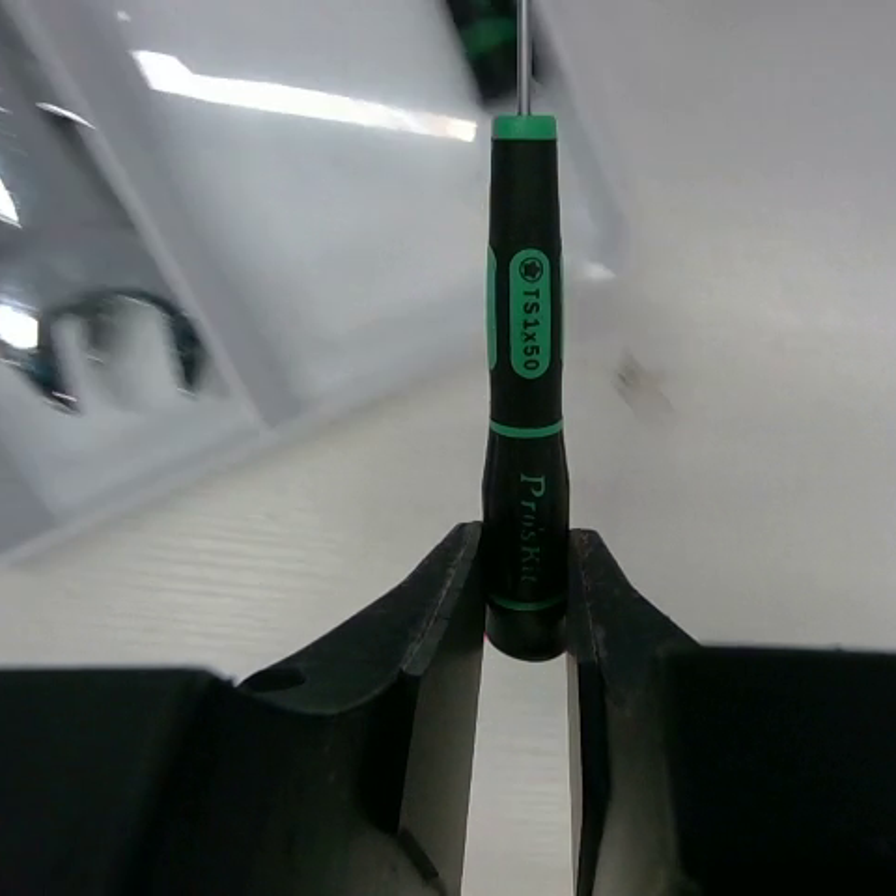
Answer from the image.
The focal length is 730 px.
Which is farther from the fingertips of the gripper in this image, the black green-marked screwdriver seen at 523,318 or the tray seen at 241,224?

The tray

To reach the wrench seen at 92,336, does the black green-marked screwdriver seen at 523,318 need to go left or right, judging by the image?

Left

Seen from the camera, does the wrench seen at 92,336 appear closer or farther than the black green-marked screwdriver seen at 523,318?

Farther

